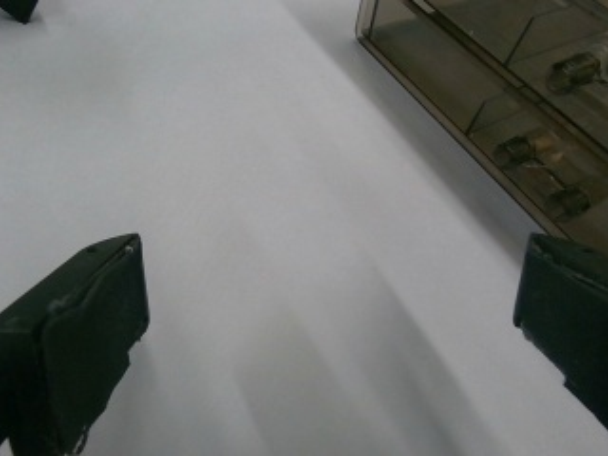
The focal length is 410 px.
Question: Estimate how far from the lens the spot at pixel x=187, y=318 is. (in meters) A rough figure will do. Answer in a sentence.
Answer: The spot at pixel x=187, y=318 sits 0.13 m from the camera.

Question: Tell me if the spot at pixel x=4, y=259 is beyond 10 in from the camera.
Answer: no

